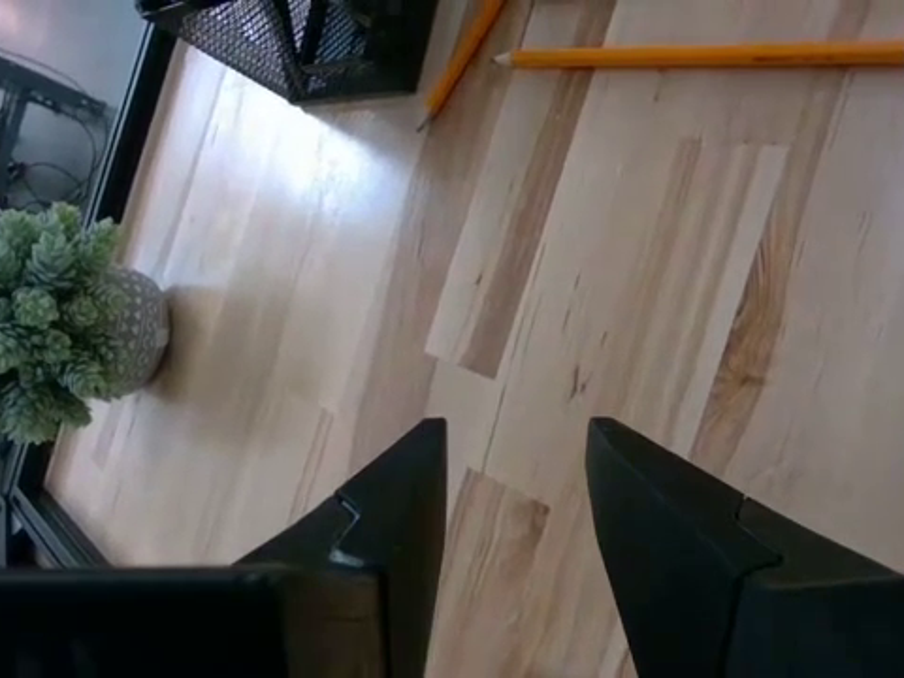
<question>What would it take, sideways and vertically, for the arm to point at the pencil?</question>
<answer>Right 3.4 inches, up 3.1 inches.</answer>
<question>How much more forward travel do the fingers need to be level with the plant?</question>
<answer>8.4 inches.</answer>
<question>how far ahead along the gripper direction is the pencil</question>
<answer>5.7 inches.</answer>
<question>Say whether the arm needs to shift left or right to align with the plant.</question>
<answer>Left.</answer>
